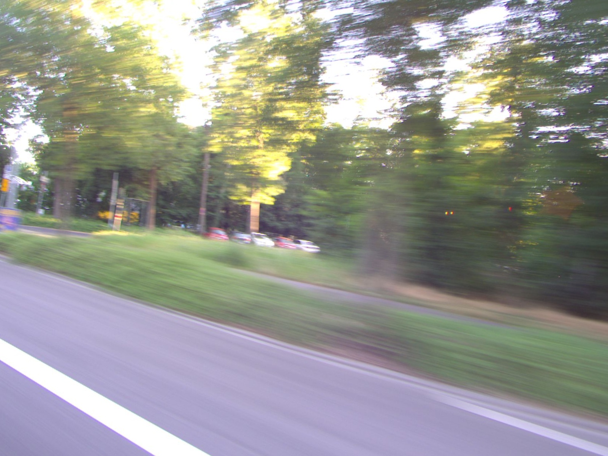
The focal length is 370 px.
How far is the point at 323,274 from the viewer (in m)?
13.7

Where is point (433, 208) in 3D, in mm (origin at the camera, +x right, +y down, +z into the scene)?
(4339, -626, 12942)

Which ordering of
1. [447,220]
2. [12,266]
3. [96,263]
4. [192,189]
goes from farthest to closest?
[192,189] → [447,220] → [12,266] → [96,263]

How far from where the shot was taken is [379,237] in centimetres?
589

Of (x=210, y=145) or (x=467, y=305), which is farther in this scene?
(x=210, y=145)

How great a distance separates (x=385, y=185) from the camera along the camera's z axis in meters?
5.91

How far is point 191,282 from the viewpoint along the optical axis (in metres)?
7.03

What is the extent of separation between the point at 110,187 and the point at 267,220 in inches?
645

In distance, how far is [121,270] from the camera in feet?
25.3

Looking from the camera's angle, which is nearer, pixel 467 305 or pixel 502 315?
pixel 502 315

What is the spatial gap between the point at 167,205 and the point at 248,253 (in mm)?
28305

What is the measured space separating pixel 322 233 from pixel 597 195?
12.9 metres

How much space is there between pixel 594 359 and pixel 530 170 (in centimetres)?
249

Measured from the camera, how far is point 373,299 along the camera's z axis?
5851 mm

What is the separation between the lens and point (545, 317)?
35.5 ft

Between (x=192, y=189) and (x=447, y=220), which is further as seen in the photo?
(x=192, y=189)

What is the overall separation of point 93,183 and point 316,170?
109ft

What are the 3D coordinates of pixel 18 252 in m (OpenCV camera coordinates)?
(-7.85, 0.64, 9.88)

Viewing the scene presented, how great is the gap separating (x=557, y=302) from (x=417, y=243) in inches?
211

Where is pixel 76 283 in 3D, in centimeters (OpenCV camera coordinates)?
(-497, 116, 790)

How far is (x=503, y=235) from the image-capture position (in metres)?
12.3

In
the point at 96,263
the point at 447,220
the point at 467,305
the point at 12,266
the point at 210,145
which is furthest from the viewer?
the point at 210,145

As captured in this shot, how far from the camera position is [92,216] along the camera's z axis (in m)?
36.4
